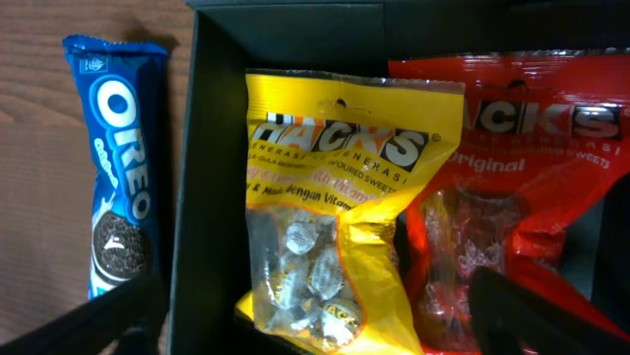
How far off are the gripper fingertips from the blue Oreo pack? Around 18.6 centimeters to the blue Oreo pack.
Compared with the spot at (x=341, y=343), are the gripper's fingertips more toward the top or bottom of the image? The gripper's fingertips are nearer the top of the image than the spot at (x=341, y=343).
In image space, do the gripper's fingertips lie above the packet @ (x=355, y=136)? No.
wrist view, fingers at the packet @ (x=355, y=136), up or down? Up, in its own frame.
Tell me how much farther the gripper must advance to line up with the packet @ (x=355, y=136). Approximately 6.8 centimeters.
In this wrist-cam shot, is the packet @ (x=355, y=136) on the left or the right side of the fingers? It's right for the packet @ (x=355, y=136).
